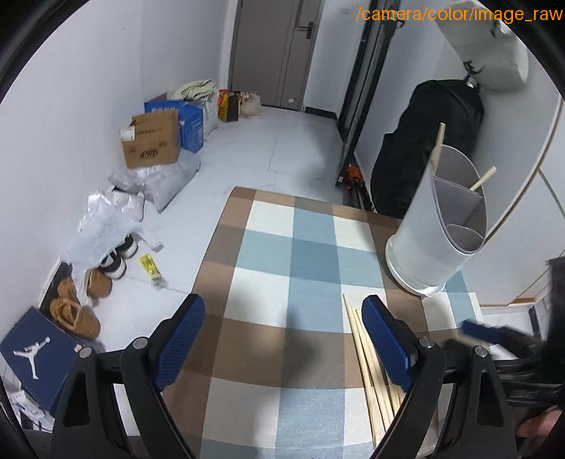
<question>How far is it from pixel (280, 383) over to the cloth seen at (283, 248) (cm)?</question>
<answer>approx. 15.8 cm</answer>
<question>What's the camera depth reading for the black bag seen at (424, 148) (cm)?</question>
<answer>approx. 37.3 cm</answer>
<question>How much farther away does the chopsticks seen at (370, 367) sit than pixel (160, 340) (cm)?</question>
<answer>approx. 11.5 cm</answer>
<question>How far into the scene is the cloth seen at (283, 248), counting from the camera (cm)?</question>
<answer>approx. 26.9 cm</answer>
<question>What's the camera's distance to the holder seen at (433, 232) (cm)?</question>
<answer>approx. 18.9 cm</answer>
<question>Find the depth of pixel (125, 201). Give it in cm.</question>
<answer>approx. 71.7 cm</answer>
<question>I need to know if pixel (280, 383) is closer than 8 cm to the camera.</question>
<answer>no</answer>
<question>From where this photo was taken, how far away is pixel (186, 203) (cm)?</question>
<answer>approx. 87.0 cm</answer>
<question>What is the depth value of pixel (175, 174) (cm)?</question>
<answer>approx. 83.9 cm</answer>
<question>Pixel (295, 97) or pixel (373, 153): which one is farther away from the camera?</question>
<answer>pixel (295, 97)</answer>
